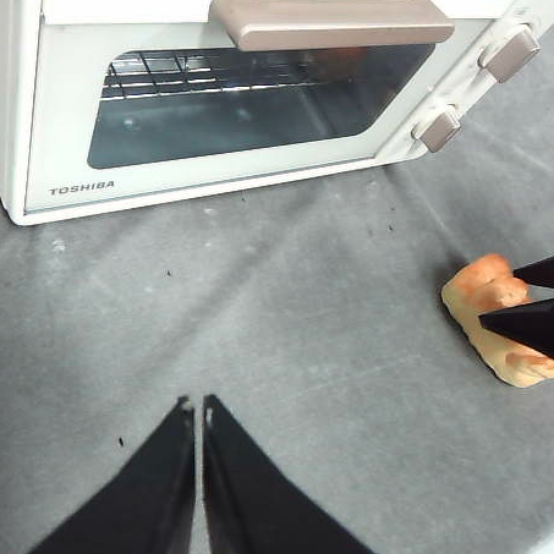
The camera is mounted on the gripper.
Operator: Sideways adjustment for the golden-orange bread at (486, 285)?
Options: 21.7 centimetres left | 21.7 centimetres right
Robot: 21.7 centimetres right
Operator: If the gripper moves 20 centimetres in the direction it points, is it still short of the golden-orange bread at (486, 285), or not?
Options: Yes | No
Robot: Yes
